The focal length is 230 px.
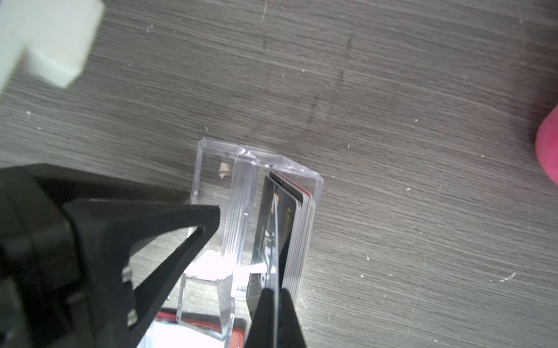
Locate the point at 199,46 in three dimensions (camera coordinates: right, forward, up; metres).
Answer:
(-0.056, 0.158, 0.083)

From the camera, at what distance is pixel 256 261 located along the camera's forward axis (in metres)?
0.150

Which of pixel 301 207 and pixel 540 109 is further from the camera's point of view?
pixel 540 109

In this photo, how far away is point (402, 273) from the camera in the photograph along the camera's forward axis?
6.93 inches

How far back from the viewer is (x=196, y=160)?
169 millimetres

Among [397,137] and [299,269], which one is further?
[397,137]

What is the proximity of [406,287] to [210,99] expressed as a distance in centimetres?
19.8

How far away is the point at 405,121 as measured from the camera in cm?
16.0

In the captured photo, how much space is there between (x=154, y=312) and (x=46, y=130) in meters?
0.160

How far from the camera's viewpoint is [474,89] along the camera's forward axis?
0.155 meters

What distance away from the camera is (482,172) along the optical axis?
163mm

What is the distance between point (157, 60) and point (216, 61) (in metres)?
0.042

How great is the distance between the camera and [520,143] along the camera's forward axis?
15.9 cm

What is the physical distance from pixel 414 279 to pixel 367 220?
0.057 meters

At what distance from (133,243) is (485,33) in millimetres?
233

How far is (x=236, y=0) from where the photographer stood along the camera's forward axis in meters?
0.153

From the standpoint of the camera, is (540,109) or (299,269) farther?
(540,109)

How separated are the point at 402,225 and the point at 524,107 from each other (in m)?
0.110

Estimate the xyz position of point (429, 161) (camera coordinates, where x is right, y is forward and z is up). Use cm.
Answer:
(10.7, 16.3, 0.8)

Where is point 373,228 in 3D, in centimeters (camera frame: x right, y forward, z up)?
(7.1, 17.2, -3.8)

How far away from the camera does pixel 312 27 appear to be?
0.153 metres

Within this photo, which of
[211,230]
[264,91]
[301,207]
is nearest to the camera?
[301,207]

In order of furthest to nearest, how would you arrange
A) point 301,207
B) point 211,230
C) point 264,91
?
point 264,91, point 211,230, point 301,207
